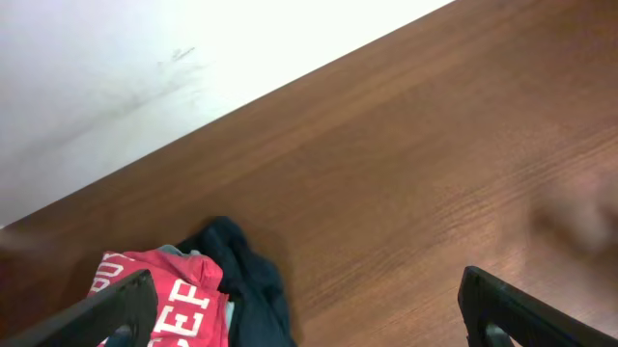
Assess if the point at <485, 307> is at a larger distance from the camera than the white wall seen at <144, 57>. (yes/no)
no

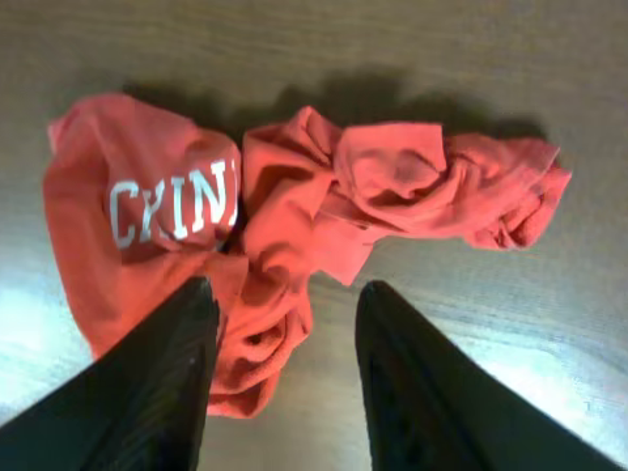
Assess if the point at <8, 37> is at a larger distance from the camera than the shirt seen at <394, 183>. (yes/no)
yes

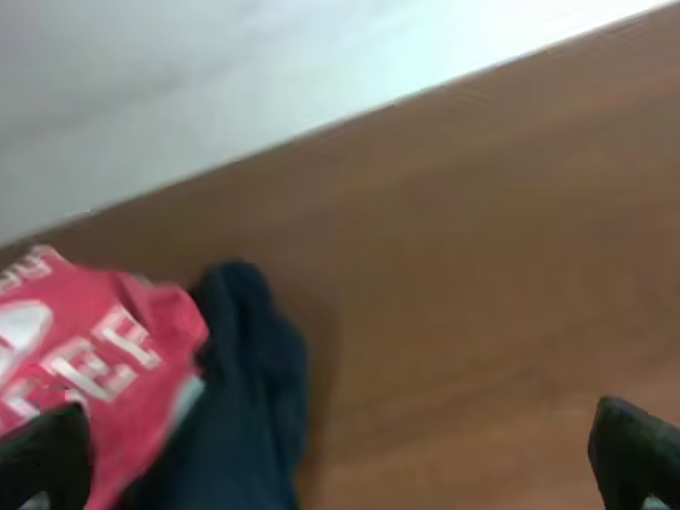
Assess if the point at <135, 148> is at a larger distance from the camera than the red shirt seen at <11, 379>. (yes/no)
yes

